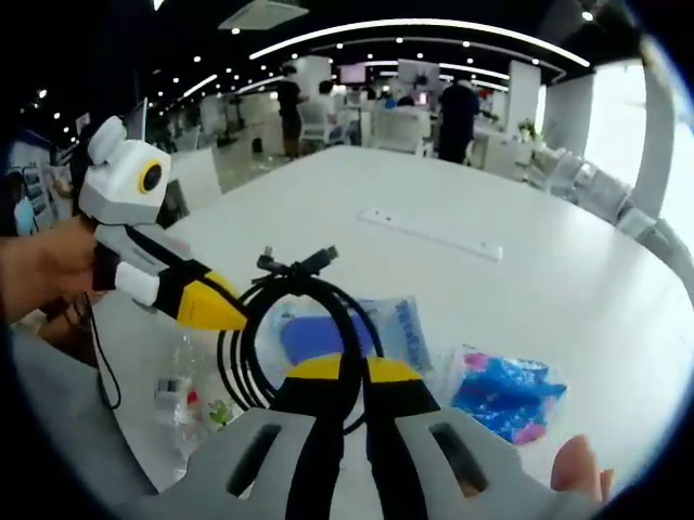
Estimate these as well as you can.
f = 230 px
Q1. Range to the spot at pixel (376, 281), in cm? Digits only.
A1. 32.9

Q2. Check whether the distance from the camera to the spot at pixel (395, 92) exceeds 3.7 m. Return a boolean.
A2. false

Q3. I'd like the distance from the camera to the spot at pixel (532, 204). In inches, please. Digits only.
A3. 22.1

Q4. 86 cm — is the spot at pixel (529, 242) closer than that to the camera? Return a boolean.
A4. true

